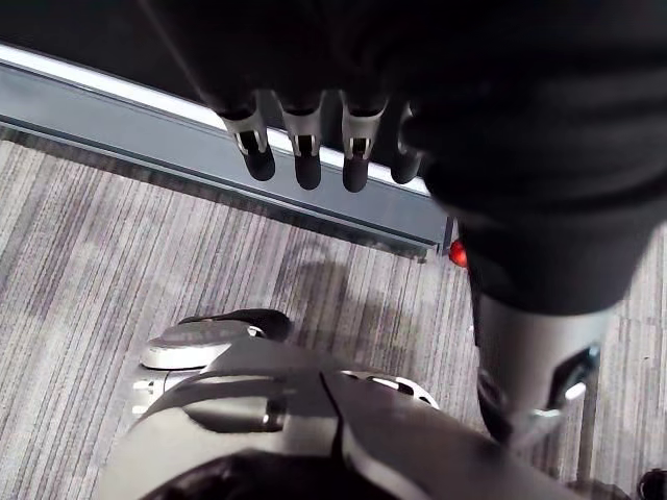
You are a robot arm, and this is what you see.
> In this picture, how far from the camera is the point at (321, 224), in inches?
It's 23.3 in away.
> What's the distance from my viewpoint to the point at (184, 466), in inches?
The depth is 3.5 in.
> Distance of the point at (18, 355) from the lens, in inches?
That's 19.0 in.
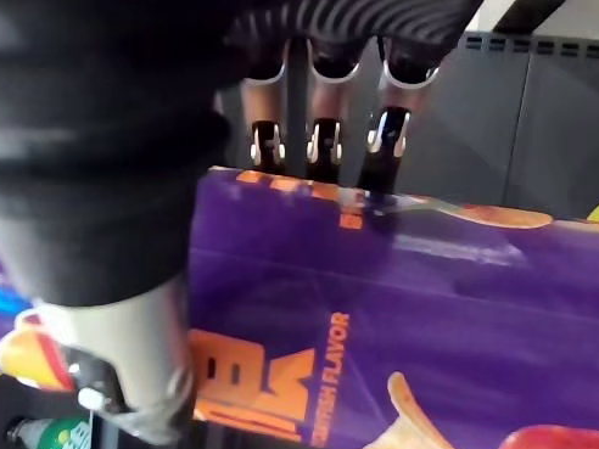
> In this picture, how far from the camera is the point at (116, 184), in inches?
It's 1.8 in away.
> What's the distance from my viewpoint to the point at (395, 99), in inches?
The depth is 4.7 in.
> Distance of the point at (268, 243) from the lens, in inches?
That's 3.8 in.
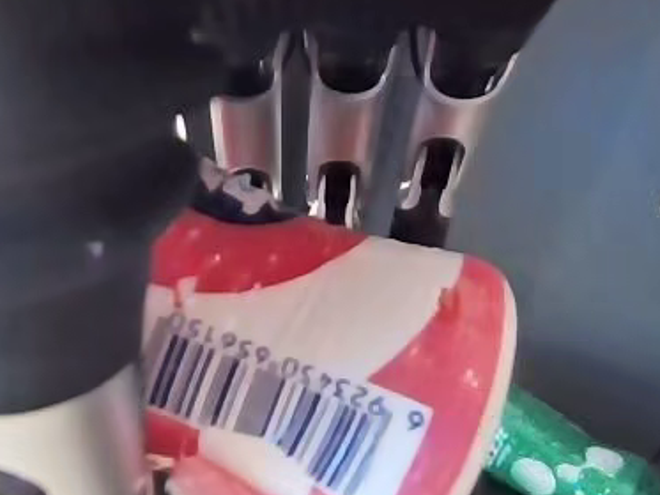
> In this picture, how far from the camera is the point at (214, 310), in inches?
It's 3.7 in away.
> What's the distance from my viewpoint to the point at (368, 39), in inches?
The depth is 3.5 in.
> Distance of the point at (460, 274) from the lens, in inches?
That's 3.9 in.
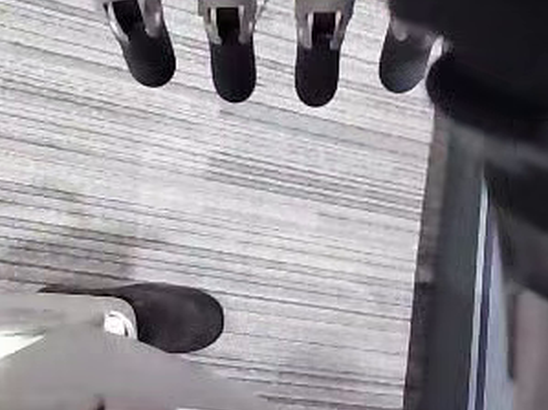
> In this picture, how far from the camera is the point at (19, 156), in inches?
It's 21.9 in away.
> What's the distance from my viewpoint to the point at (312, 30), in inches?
The depth is 6.4 in.
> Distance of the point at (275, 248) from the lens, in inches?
That's 23.8 in.
